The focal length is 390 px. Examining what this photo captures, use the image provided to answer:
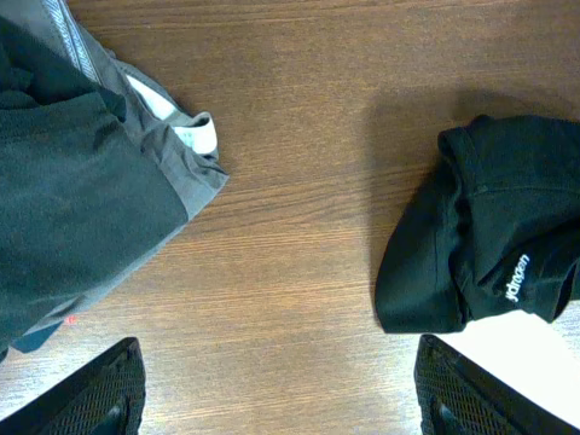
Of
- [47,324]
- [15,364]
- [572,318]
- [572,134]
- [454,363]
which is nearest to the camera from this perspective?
[454,363]

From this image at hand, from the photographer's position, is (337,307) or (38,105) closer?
(38,105)

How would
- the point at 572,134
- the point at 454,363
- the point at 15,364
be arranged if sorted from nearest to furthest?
the point at 454,363 → the point at 572,134 → the point at 15,364

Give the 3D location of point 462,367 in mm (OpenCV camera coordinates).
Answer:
(33, 29, 76)

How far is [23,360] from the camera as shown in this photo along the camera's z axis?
1.131 feet

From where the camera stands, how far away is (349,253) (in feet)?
1.15

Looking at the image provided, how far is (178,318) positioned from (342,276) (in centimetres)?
15.2

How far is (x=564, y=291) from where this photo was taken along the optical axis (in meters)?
0.32

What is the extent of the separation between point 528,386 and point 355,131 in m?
0.30

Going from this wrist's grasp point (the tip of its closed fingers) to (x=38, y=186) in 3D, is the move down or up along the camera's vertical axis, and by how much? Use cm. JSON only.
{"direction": "up", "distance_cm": 5.1}

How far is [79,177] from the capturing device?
0.721 ft

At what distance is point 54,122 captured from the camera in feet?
0.70

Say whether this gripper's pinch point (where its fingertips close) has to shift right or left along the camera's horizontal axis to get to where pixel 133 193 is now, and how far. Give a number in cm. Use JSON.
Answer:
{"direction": "left", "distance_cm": 9.1}

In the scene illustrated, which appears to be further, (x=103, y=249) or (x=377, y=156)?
(x=377, y=156)

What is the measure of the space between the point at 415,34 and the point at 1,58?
299mm

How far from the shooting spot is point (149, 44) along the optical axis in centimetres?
31.9

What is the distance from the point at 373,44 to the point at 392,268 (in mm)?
191

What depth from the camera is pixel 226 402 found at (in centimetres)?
36.2

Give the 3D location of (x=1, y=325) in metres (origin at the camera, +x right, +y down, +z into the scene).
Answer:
(-0.171, 0.064, 0.227)

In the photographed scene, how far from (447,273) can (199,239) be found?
21.3cm

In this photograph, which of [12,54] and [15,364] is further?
[15,364]

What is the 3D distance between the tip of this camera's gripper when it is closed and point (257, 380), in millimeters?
291

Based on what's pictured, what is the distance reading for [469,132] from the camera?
0.30 m

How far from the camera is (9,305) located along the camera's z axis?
0.734ft

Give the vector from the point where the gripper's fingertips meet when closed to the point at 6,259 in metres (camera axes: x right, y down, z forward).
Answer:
(-0.159, -0.010, 0.124)

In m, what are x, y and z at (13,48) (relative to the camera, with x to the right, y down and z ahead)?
(-0.165, -0.101, 0.229)

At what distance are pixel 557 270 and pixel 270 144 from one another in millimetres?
237
